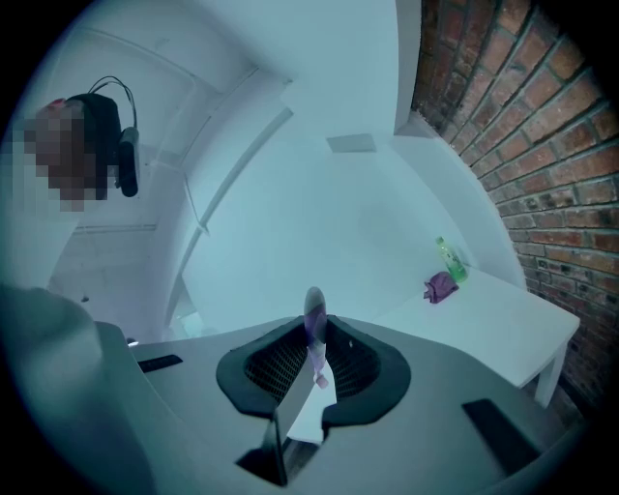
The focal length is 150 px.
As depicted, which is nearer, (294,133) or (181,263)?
(294,133)

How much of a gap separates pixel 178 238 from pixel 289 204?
1634 millimetres

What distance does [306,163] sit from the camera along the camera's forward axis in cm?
78.1

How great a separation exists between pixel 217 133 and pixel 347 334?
1.71 m

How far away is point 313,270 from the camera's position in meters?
0.81

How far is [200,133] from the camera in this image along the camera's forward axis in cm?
112.1

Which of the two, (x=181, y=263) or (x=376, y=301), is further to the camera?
(x=181, y=263)

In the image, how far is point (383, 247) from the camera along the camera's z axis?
0.66m

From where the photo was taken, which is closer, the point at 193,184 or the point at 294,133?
the point at 294,133

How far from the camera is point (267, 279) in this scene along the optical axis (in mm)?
942

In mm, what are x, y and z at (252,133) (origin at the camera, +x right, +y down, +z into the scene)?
(-436, -806, 843)

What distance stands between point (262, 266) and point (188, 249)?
3.665 ft

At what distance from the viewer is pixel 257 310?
100.8cm

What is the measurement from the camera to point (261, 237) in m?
0.94

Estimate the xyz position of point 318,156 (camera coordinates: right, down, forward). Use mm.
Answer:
(26, -513, 748)

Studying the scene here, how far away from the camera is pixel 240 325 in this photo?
1116 mm

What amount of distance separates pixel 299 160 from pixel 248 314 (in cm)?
119.0

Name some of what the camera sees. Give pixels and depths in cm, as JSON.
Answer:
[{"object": "purple handle", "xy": [314, 318], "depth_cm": 9.3}]
